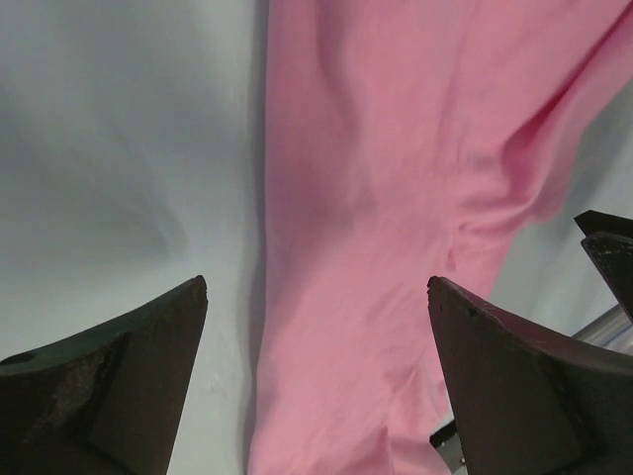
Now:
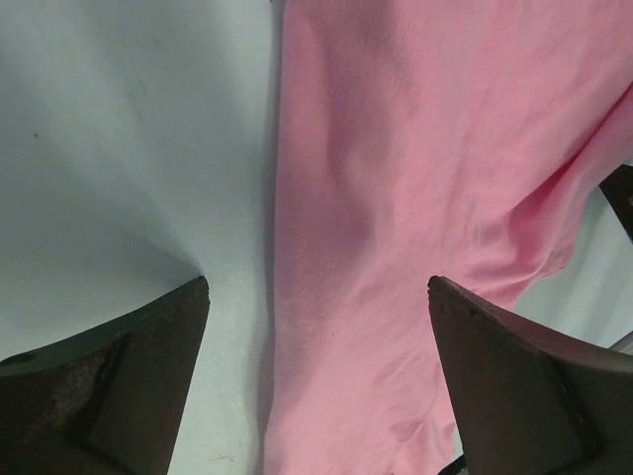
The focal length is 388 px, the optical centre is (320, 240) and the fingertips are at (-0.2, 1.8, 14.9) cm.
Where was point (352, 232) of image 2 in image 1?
[343, 135]
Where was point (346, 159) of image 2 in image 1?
[337, 51]
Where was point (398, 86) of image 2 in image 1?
out of view
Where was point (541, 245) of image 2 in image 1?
[534, 178]
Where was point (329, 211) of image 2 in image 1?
[320, 108]
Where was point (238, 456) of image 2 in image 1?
[231, 391]
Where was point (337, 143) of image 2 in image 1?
[327, 33]
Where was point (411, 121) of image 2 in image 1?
[400, 13]
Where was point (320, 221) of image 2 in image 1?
[311, 122]
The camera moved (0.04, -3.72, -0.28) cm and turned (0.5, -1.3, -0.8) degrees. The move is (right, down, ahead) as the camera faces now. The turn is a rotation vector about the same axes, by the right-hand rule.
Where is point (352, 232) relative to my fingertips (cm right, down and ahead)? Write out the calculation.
In image 1: (343, 135)
Lens distortion: small
Corrected for the turn = (343, 135) rotated by (-0.5, 1.3, 0.8) degrees = (353, 139)
Parallax in y = 139 - 232 = -93 px
Pixels from centre = 139 - 240 = -101 px
Depth = (focal length · move down - pixels from centre · move ahead) / parallax = (388 · (-3.72) - (-101) · (-0.28)) / (-93) = (-1443.36 - 28.28) / (-93) = -1471.64 / (-93) = 15.8 cm
Right of the camera = (x - centre x) · depth / focal length = (352 - 320) · 15.8 / 388 = 1.3 cm
Down from the camera = (y - centre y) · depth / focal length = (232 - 240) · 15.8 / 388 = -0.3 cm
Offset = (right, down, depth) - fingertips = (1.3, -0.3, 15.8) - (-0.2, 1.8, 14.9) = (1.5, -2.1, 0.9) cm
Is that point where the fingertips would close? no
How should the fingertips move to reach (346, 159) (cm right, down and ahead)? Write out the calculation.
In image 1: (337, 51)
Lens distortion: small
Corrected for the turn = (337, 51) rotated by (-0.5, 1.3, 0.8) degrees = (348, 55)
Parallax in y = 55 - 159 = -104 px
Pixels from centre = 55 - 240 = -185 px
Depth = (focal length · move down - pixels from centre · move ahead) / parallax = (388 · (-3.72) - (-185) · (-0.28)) / (-104) = (-1443.36 - 51.8) / (-104) = -1495.16 / (-104) = 14.4 cm
Right of the camera = (x - centre x) · depth / focal length = (346 - 320) · 14.4 / 388 = 1.0 cm
Down from the camera = (y - centre y) · depth / focal length = (159 - 240) · 14.4 / 388 = -3.0 cm
Offset = (right, down, depth) - fingertips = (1.0, -3.0, 14.4) - (-0.2, 1.8, 14.9) = (1.2, -4.8, -0.5) cm
Is that point where the fingertips would close? no
